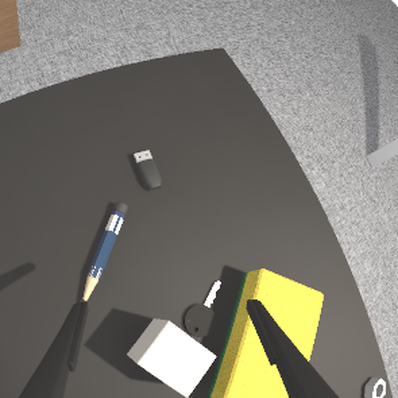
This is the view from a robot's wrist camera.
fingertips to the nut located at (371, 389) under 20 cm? No.
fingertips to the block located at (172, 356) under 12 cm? Yes.
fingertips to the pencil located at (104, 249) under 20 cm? Yes.
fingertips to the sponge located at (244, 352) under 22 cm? Yes.
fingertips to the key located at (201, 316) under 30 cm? Yes.
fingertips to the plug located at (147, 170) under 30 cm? Yes.
